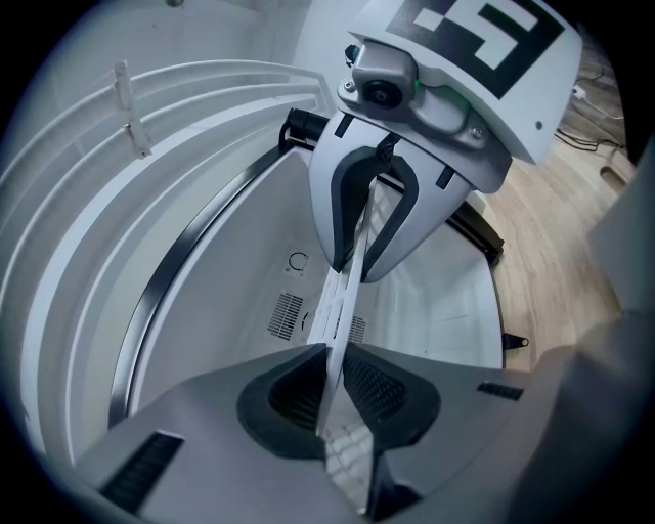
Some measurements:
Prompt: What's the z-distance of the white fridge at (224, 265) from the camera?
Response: 13.2 centimetres

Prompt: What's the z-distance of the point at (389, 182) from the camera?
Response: 21.5 centimetres

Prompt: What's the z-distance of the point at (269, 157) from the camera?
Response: 16.7 centimetres

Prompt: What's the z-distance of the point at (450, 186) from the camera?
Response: 8.1 centimetres

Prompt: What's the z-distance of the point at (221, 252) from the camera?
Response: 12.2 centimetres

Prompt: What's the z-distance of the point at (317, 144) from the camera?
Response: 9.7 centimetres

